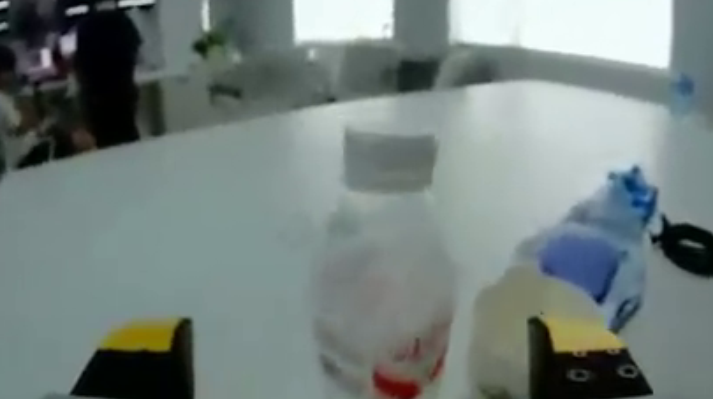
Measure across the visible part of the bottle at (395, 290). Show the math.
Physical size ≈ 5.3 cm
Edges: (314, 290), (455, 290)
Size in pixels = 455 - 314 = 141 px
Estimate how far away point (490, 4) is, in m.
2.517
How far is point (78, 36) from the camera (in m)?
1.769
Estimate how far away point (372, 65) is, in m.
2.637
